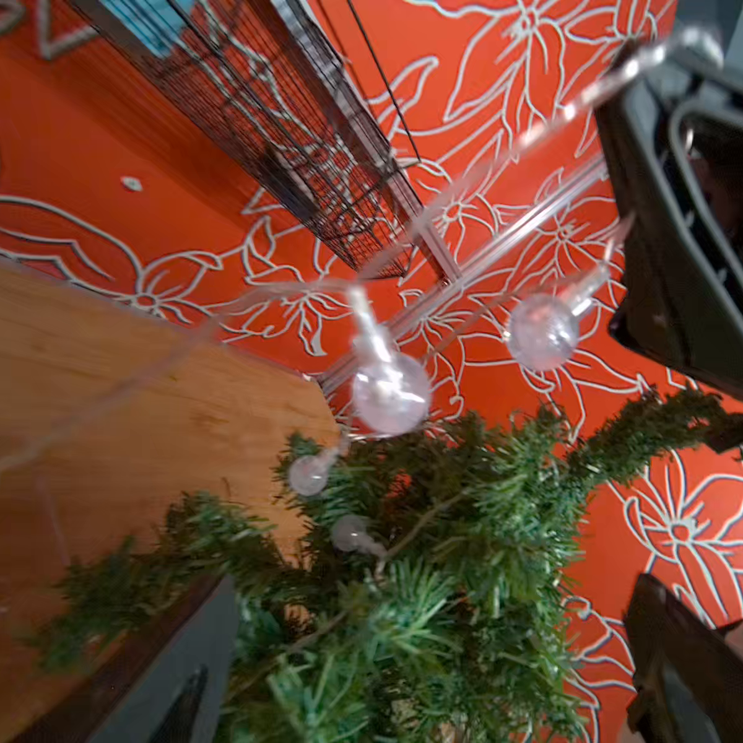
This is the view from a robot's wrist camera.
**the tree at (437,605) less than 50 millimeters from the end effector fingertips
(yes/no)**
No

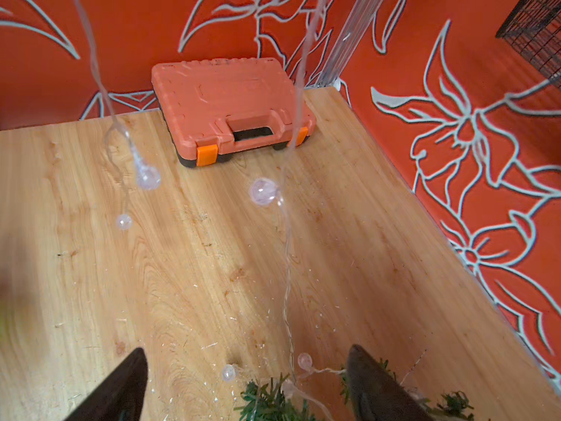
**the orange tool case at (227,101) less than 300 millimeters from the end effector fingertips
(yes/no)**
No

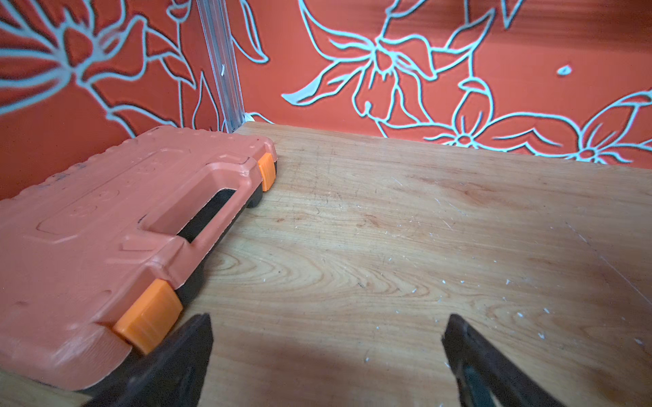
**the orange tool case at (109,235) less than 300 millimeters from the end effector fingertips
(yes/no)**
Yes

